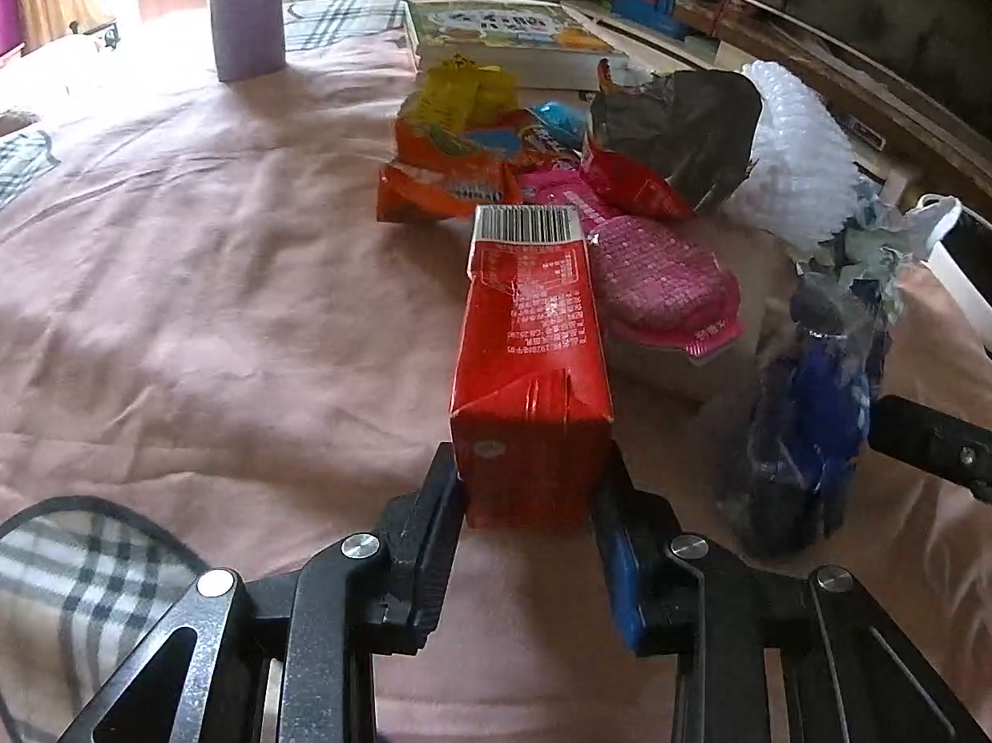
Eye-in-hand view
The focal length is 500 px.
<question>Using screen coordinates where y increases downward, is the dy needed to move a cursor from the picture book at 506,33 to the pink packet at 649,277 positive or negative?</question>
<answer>Positive</answer>
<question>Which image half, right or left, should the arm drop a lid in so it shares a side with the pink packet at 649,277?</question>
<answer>Right</answer>
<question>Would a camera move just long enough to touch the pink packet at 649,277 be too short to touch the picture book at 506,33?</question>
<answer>Yes</answer>
